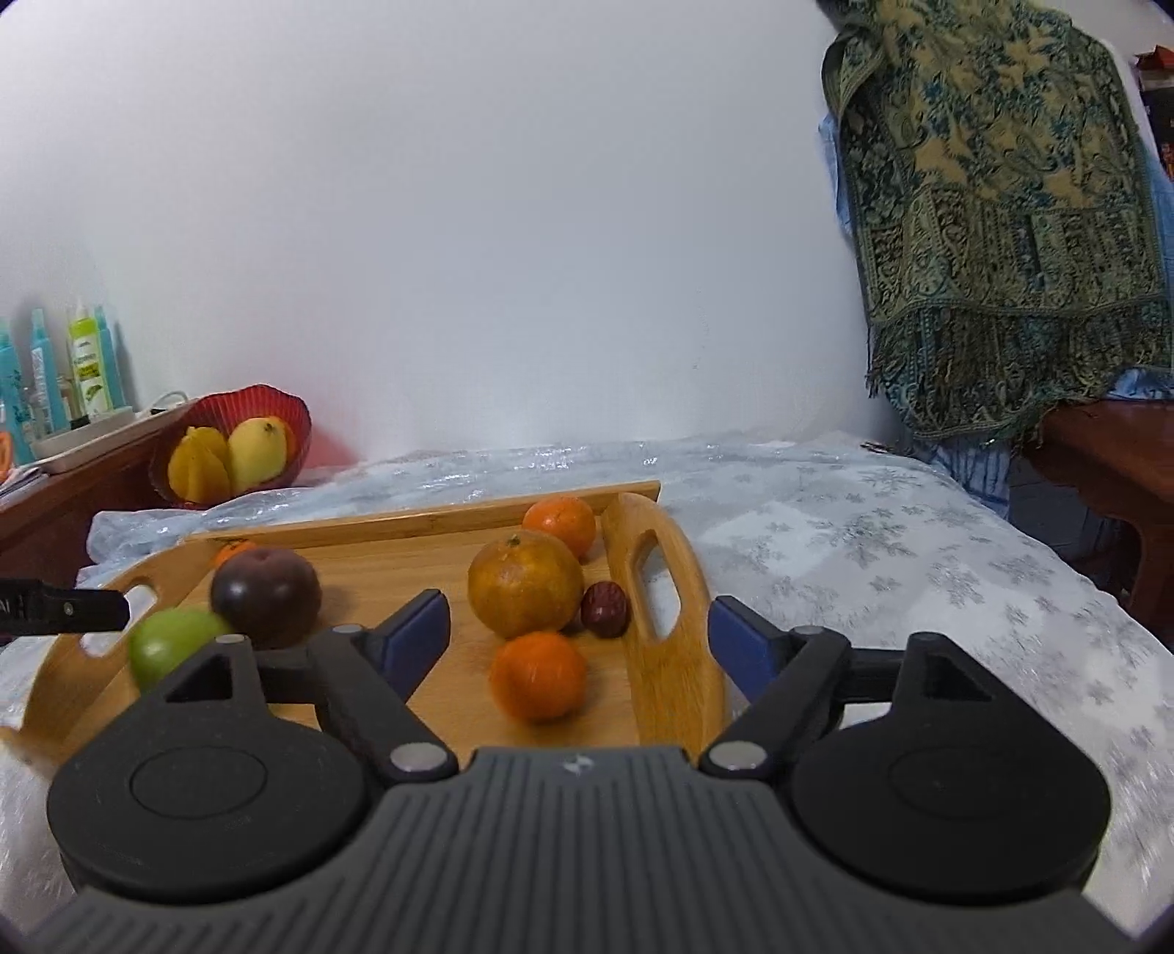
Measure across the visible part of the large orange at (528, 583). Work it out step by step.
Physical size ≈ 5.2 cm
Edge pixels: (476, 616), (574, 556)
Apparent size = √((574 - 476)² + (616 - 556)²) = 115 px
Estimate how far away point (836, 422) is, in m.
0.661
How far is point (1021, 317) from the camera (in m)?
0.470
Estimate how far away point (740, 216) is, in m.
0.587
